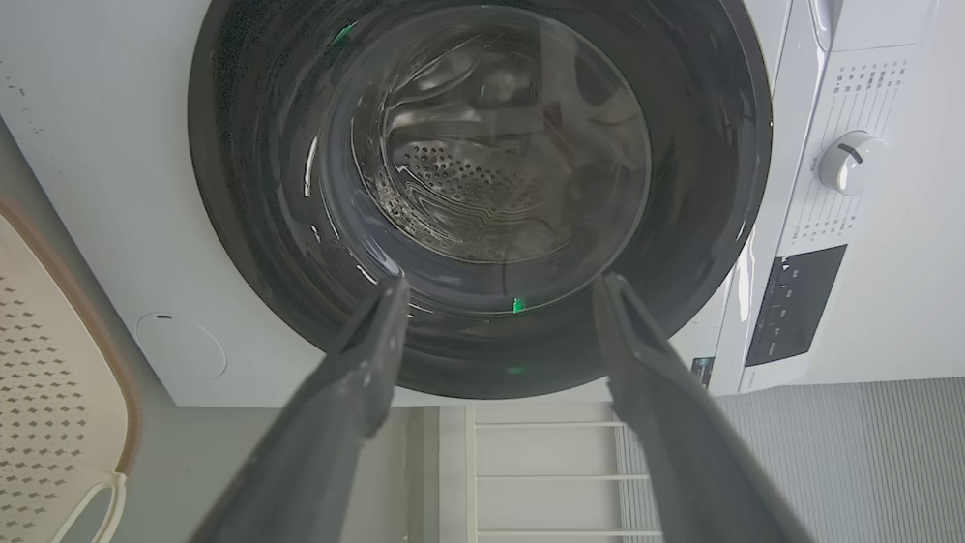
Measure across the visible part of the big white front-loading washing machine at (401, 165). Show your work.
Real size ≈ 81.1 cm
Edges: (32, 165), (877, 165)
Apparent size = 877 − 32 = 845 px
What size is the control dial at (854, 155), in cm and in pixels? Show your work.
Real size ≈ 5.6 cm
Edges: (838, 191), (865, 133)
Apparent size = √((865 − 838)² + (191 − 133)²) = 64 px
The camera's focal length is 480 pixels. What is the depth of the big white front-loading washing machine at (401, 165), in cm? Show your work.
Depth = focal length × real size / apparent size = 480 × 81.1 / 845 = 46.1 cm
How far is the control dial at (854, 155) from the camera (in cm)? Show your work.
Depth = focal length × real size / apparent size = 480 × 5.6 / 64 = 42.0 cm
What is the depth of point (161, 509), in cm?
63.7
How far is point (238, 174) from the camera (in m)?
0.414
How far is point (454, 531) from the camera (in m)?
1.896
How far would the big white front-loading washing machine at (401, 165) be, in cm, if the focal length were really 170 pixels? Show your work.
Depth = focal length × real size / apparent size = 170 × 81.1 / 845 = 16.3 cm
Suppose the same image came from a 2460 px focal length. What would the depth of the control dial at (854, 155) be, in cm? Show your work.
Depth = focal length × real size / apparent size = 2460 × 5.6 / 64 = 215.2 cm
